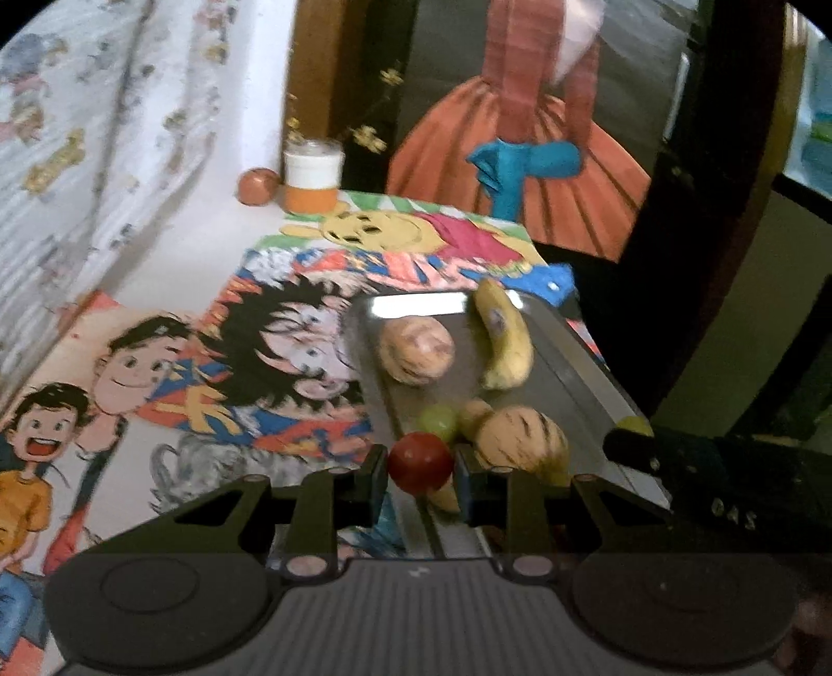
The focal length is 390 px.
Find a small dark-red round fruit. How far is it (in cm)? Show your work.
Position in the image: (420, 463)
Edges: (398, 441), (442, 485)
Apparent span = √((442 − 398)² + (485 − 441)²) = 62 px
Actual span ≈ 2.5 cm
Depth = focal length × actual span ÷ apparent span = 390 × 2.5 ÷ 62 = 15.7 cm
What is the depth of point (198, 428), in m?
0.215
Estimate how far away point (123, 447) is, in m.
0.184
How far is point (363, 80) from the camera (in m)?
0.646
